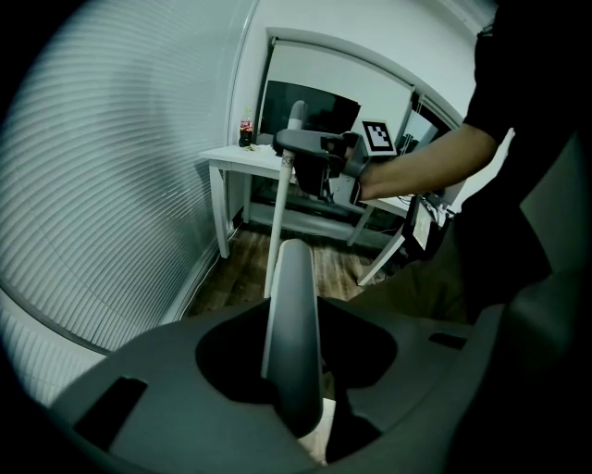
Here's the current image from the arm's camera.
* **depth of the point at (384, 246) (cm):** 153
* **spatial distance the point at (226, 172) to the point at (357, 259) (cm):** 137
* **estimated depth of the point at (357, 259) (cm):** 131
* **the point at (384, 200)–the point at (331, 150) distance (cm):** 59
* **camera-to-point at (226, 172) distance (cm):** 87
* **the point at (358, 176) camera distance (cm):** 19
* **distance camera to the point at (384, 200) (cm):** 62
